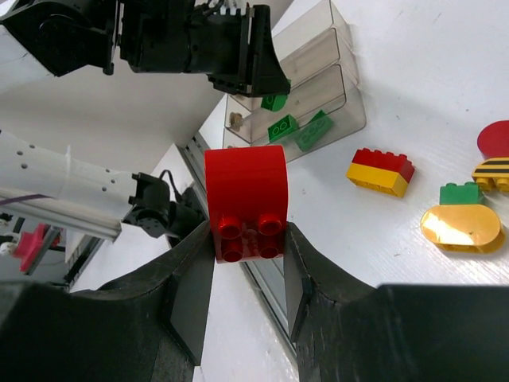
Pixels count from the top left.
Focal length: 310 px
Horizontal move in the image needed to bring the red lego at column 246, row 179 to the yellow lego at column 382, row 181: right.
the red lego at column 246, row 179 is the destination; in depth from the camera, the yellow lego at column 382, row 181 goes closer
